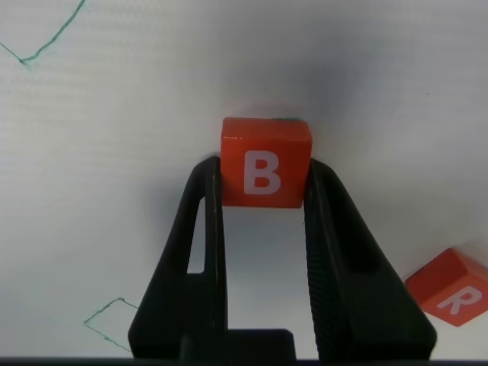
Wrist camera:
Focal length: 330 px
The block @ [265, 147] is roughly 3 centimetres across.
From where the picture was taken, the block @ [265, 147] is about 11 centimetres away.
